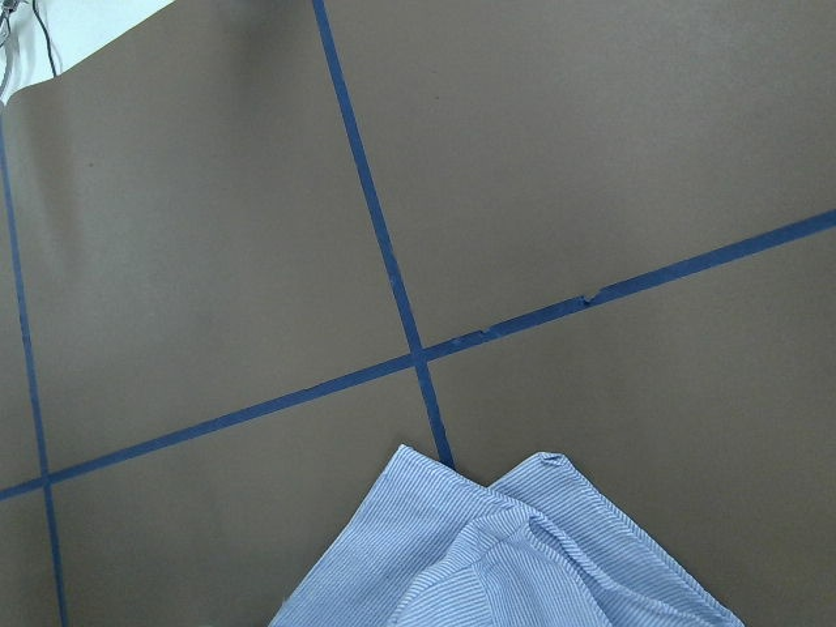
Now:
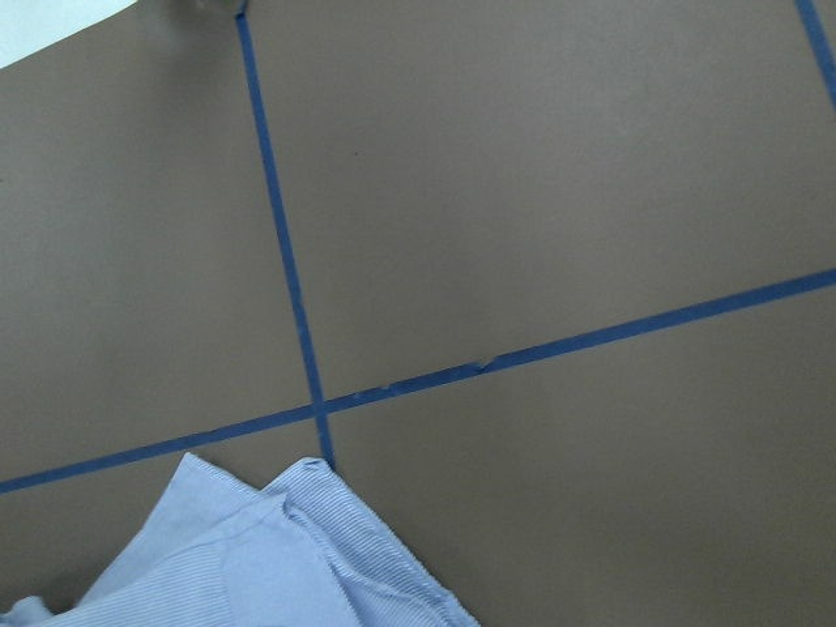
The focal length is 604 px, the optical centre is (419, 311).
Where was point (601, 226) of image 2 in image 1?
[709, 141]
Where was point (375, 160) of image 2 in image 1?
[458, 100]
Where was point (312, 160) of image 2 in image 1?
[394, 108]
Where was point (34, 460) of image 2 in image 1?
[141, 429]
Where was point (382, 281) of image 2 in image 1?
[474, 222]
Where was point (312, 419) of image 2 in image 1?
[412, 369]
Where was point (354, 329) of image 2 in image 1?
[449, 274]
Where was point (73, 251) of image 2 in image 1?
[164, 225]
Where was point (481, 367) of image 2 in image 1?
[587, 301]
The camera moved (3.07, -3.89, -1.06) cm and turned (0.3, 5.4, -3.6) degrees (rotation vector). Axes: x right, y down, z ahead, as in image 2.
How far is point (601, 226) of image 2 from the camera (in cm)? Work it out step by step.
In image 1: (709, 141)
Lens distortion: small
Without the rotation = (709, 141) rotated by (-0.3, -5.4, 3.6) degrees = (651, 167)
Parallax in y = 167 - 226 = -59 px
Pixels from centre = 167 - 311 = -144 px
Depth = (focal length × move down - pixels from centre × move ahead) / parallax = (604 × (-3.89) - (-144) × (-1.06)) / (-59) = (-2349.56 - 152.64) / (-59) = -2502.2 / (-59) = 42.4 cm
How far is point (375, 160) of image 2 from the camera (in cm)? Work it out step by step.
In image 1: (458, 100)
Lens distortion: small
Without the rotation = (458, 100) rotated by (-0.3, -5.4, 3.6) degrees = (414, 105)
Parallax in y = 105 - 160 = -55 px
Pixels from centre = 105 - 311 = -206 px
Depth = (focal length × move down - pixels from centre × move ahead) / parallax = (604 × (-3.89) - (-206) × (-1.06)) / (-55) = (-2349.56 - 218.36) / (-55) = -2567.92 / (-55) = 46.7 cm
